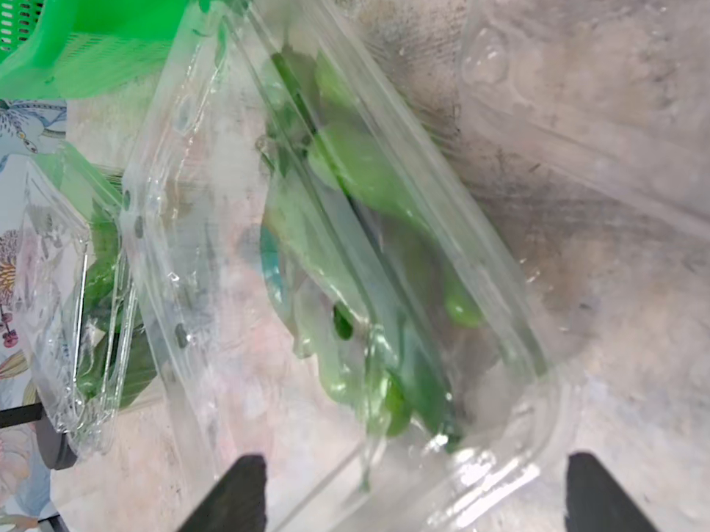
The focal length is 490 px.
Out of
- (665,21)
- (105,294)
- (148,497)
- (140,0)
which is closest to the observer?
(665,21)

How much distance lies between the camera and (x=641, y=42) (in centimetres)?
12.3

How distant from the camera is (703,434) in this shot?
119mm

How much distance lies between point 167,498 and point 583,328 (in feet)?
1.060

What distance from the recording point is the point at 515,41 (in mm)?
152

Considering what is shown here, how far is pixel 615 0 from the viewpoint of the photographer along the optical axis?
12.7cm

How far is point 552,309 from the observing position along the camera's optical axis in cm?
14.8

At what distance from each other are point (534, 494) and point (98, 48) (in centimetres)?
28.1

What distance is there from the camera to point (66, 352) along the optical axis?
0.315 meters

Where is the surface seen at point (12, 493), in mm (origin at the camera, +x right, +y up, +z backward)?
(-394, -243, -663)

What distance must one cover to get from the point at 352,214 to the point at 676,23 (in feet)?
0.341

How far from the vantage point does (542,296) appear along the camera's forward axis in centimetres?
15.0

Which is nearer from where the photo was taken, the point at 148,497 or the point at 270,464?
the point at 270,464

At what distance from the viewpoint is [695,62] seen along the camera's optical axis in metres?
0.113

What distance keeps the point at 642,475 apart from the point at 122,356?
256 millimetres

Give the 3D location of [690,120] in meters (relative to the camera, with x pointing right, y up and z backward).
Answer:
(0.087, 0.035, -0.116)

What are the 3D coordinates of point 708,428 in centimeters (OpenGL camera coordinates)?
(8.9, -3.8, -11.8)

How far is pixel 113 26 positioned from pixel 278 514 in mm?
234

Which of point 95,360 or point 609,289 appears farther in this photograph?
point 95,360

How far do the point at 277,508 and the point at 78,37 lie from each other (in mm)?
230

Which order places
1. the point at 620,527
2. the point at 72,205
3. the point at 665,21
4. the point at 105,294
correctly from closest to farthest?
the point at 620,527
the point at 665,21
the point at 105,294
the point at 72,205

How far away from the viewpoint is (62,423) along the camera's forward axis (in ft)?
1.059

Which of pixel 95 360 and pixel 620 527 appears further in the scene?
pixel 95 360
